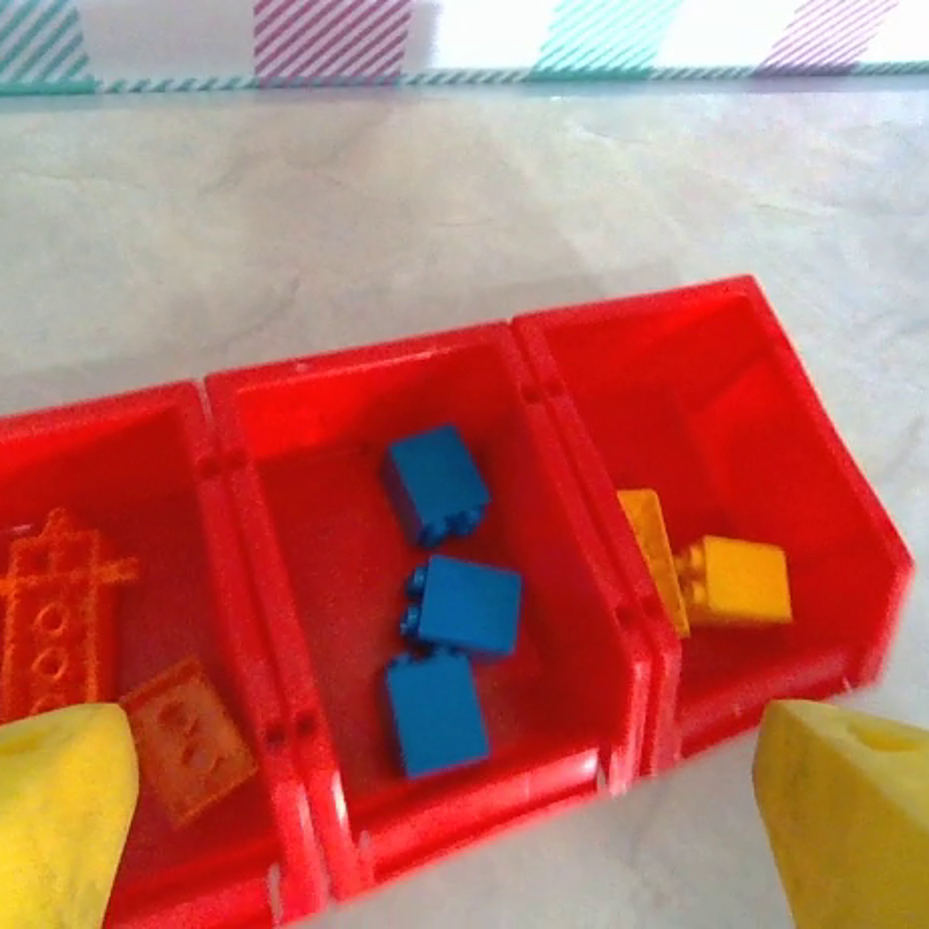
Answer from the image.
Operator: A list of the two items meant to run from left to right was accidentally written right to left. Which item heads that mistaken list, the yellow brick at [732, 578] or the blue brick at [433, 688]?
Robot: The yellow brick
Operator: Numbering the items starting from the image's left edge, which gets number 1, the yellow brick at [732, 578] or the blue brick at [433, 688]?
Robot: The blue brick
